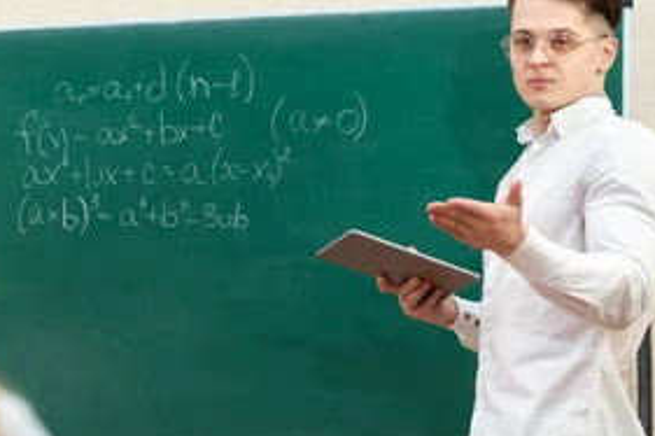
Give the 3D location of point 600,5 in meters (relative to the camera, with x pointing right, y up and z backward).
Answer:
(0.50, 0.39, -2.74)

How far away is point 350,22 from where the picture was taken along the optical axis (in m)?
3.41

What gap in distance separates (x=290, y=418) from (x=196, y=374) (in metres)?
0.24

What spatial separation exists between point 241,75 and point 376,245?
113 cm

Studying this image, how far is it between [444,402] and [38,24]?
4.58 feet

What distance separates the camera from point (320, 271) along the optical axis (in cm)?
329

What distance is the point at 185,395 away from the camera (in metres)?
3.28

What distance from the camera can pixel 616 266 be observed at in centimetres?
233

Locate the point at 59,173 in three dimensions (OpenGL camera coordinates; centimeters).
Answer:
(-65, 11, -345)

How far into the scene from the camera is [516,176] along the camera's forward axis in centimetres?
273

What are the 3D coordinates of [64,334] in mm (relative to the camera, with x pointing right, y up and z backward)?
(-625, -275, -3372)

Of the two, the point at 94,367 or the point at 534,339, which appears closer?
the point at 534,339

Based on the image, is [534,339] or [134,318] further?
[134,318]

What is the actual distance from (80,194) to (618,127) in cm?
138

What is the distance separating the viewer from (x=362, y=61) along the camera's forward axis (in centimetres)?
339

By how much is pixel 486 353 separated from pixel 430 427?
0.66m

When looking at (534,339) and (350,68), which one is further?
(350,68)

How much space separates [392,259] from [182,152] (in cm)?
105

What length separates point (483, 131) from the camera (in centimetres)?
330

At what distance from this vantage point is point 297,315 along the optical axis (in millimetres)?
3275

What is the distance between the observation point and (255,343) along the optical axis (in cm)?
328
